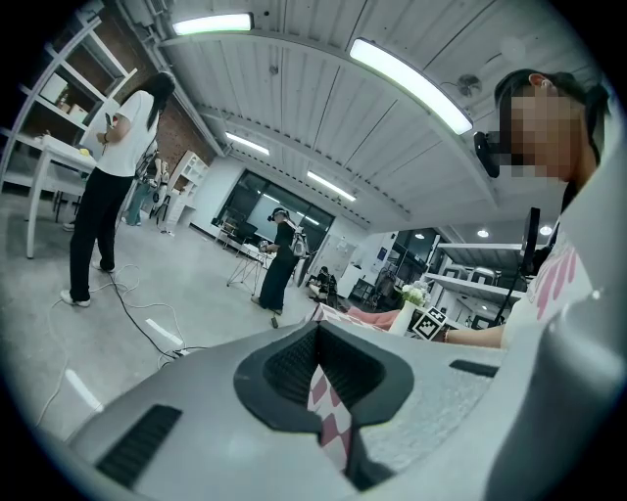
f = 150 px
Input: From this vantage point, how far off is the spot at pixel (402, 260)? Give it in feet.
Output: 16 ft
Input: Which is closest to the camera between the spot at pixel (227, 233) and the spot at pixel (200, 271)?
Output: the spot at pixel (200, 271)
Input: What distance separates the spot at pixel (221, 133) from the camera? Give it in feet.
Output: 10 ft
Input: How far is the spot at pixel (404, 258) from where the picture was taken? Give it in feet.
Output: 16 ft
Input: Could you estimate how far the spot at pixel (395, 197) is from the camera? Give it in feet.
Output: 10 ft
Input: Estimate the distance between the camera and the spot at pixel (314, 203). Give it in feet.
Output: 15 ft
